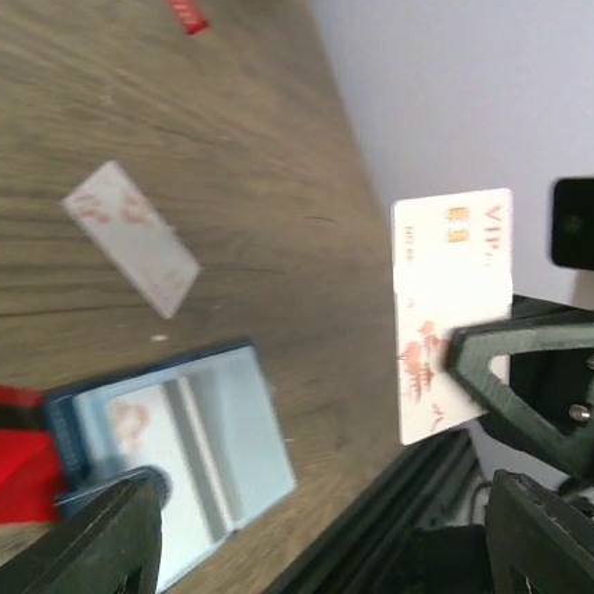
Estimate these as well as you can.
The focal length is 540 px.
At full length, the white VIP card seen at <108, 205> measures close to 85 mm.
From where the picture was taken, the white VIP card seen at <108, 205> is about 304 mm away.
